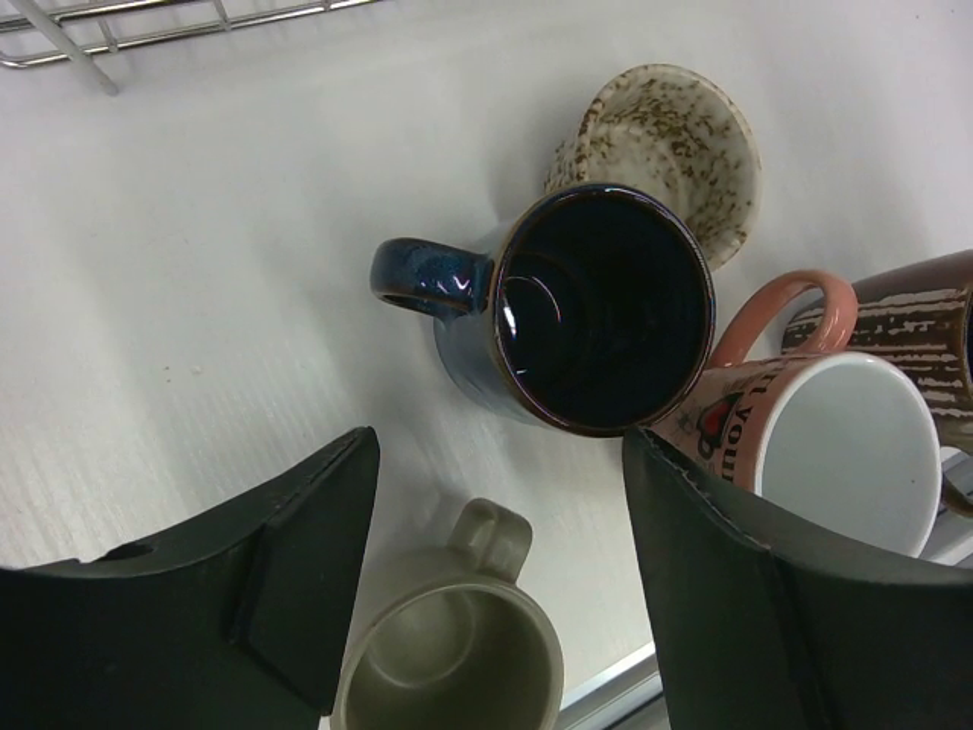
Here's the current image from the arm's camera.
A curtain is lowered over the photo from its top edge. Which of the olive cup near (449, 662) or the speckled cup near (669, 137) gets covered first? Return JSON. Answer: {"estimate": "the speckled cup"}
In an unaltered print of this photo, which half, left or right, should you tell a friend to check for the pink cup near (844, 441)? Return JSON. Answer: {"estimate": "right"}
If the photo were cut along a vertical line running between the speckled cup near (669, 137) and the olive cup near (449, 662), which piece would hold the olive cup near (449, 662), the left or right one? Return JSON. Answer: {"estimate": "left"}
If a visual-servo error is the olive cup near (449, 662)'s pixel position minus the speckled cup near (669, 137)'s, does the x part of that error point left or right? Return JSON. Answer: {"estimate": "left"}
